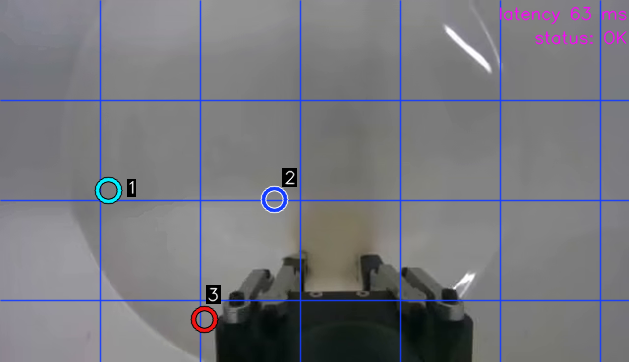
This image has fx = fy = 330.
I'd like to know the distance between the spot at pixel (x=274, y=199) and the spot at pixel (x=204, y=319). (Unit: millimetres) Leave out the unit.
98
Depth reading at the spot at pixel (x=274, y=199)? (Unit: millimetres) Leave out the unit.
226
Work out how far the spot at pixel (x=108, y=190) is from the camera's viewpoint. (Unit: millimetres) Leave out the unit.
217
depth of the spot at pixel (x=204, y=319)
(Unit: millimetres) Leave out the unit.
229
